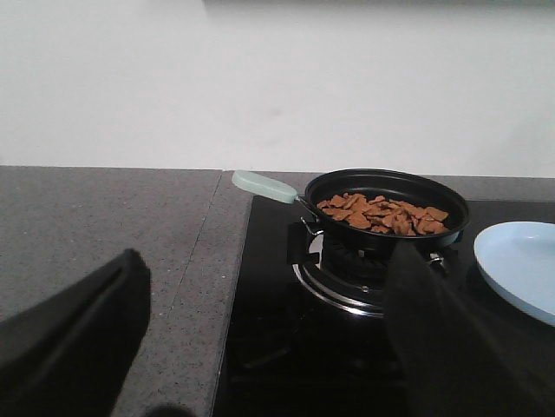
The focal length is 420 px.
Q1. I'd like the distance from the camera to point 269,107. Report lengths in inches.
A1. 27 in

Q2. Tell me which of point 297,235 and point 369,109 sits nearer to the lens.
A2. Point 297,235

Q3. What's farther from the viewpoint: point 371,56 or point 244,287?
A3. Point 371,56

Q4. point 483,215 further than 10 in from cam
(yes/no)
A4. Yes

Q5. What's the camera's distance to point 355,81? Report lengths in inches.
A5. 26 in

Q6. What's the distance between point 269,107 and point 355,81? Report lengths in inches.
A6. 6 in

